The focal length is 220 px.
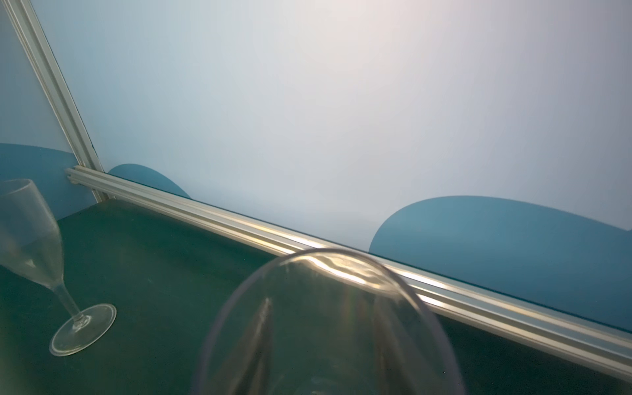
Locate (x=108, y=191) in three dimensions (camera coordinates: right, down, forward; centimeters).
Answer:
(-51.4, 2.7, 54.3)

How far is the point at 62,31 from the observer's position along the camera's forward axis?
468 mm

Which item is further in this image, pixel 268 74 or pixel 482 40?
pixel 268 74

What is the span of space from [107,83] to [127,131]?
0.096m

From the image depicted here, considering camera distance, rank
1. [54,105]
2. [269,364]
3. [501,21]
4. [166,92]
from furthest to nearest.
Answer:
[54,105] > [166,92] > [501,21] > [269,364]

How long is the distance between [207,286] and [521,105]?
48.0cm

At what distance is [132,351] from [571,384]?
53.5cm

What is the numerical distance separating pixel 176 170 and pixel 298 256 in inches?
19.28

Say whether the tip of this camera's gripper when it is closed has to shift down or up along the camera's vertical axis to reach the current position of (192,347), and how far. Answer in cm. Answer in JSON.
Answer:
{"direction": "down", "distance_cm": 15.8}

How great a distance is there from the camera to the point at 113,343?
299 millimetres

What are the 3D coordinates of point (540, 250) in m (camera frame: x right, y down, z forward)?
(0.258, 0.077, 0.258)

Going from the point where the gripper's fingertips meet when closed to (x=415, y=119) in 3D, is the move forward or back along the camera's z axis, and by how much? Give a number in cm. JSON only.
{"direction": "forward", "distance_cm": 16.4}

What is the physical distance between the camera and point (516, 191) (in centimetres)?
24.5

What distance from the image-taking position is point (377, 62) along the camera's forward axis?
25.1cm

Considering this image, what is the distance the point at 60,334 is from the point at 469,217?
1.872 ft

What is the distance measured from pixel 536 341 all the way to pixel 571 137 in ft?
0.698

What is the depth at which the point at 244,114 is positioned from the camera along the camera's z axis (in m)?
0.354

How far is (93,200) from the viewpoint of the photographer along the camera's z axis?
2.113 feet

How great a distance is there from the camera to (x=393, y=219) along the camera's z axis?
1.047 feet

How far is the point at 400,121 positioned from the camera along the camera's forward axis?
0.266 meters

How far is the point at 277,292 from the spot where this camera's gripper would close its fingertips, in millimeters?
22

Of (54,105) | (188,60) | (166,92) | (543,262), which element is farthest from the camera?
(54,105)

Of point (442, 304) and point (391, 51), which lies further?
point (442, 304)

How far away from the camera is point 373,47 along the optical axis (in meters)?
0.247

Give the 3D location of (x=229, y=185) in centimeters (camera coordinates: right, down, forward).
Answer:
(-17.5, 0.9, 43.7)

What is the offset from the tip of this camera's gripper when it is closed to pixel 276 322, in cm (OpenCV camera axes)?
(-1.7, 0.7, 0.2)

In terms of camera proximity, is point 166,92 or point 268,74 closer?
point 268,74
